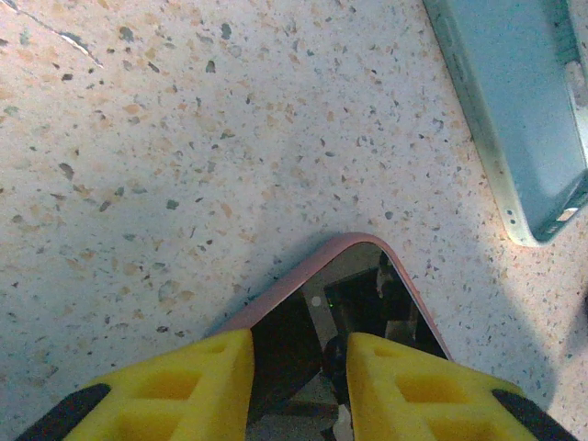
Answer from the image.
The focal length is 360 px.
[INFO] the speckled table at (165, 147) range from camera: 9.5 cm
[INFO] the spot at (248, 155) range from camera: 10.5 cm
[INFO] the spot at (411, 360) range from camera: 7.3 cm
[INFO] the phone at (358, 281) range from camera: 11.1 cm
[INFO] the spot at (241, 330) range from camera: 8.8 cm
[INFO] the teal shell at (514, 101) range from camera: 15.6 cm
